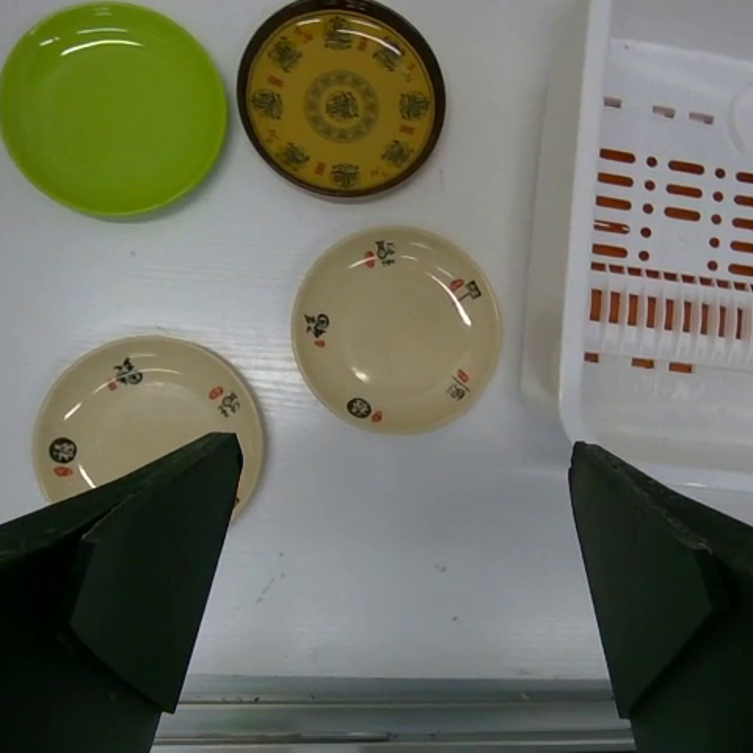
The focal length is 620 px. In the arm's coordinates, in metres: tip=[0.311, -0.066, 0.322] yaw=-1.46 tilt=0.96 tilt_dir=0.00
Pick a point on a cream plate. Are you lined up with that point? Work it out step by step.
Cream plate: at (396, 314)
Where the gripper would land if lowered vertically: (352, 433)
Error right in the image ~ 0.031 m
Error up in the image ~ 0.088 m
Image right, in the arm's axes = (cos(yaw), sin(yaw)) = (cos(-1.46), sin(-1.46)) = (0.111, -0.994)
Image up, in the arm's axes = (-sin(yaw), cos(yaw)) = (0.994, 0.111)
Move = error right * image right + error up * image up = 0.031 * (0.111, -0.994) + 0.088 * (0.994, 0.111) = (0.091, -0.021) m
Target = tip + move = (0.311, -0.066) + (0.091, -0.021) = (0.402, -0.087) m
Length of the move = sqrt(0.091**2 + (-0.021)**2) = 0.093 m
Lined up (within 0.02 m)? 0.093 >= 0.02, so no
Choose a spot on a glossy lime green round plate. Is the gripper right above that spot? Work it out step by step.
Glossy lime green round plate: at (109, 98)
Where the gripper would land if lowered vertically: (352, 433)
Error right in the image ~ -0.175 m
Error up in the image ~ 0.237 m
Image right, in the arm's axes = (cos(yaw), sin(yaw)) = (cos(-1.46), sin(-1.46)) = (0.111, -0.994)
Image up, in the arm's axes = (-sin(yaw), cos(yaw)) = (0.994, 0.111)
Move = error right * image right + error up * image up = -0.175 * (0.111, -0.994) + 0.237 * (0.994, 0.111) = (0.216, 0.200) m
Target = tip + move = (0.311, -0.066) + (0.216, 0.200) = (0.527, 0.134) m
Length of the move = sqrt(0.216**2 + 0.200**2) = 0.294 m
Lined up (within 0.02 m)? 0.294 >= 0.02, so no
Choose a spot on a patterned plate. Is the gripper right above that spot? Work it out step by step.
Patterned plate: at (339, 79)
Where the gripper would land if lowered vertically: (352, 433)
Error right in the image ~ -0.014 m
Error up in the image ~ 0.263 m
Image right, in the arm's axes = (cos(yaw), sin(yaw)) = (cos(-1.46), sin(-1.46)) = (0.111, -0.994)
Image up, in the arm's axes = (-sin(yaw), cos(yaw)) = (0.994, 0.111)
Move = error right * image right + error up * image up = -0.014 * (0.111, -0.994) + 0.263 * (0.994, 0.111) = (0.260, 0.043) m
Target = tip + move = (0.311, -0.066) + (0.260, 0.043) = (0.571, -0.023) m
Length of the move = sqrt(0.260**2 + 0.043**2) = 0.264 m
Lined up (within 0.02 m)? 0.264 >= 0.02, so no
